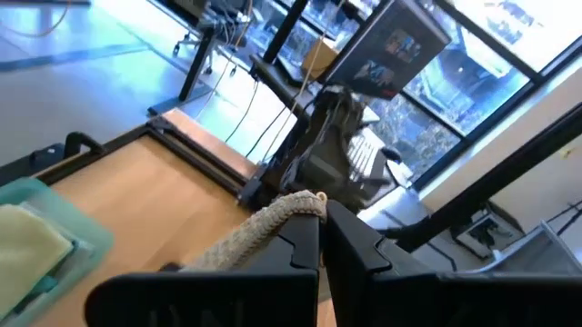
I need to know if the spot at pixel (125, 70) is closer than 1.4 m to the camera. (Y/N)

N

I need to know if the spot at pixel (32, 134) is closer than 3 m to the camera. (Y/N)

Y

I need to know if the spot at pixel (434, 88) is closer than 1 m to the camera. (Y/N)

N

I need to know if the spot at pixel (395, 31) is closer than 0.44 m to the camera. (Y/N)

N

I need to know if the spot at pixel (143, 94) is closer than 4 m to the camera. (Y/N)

Y

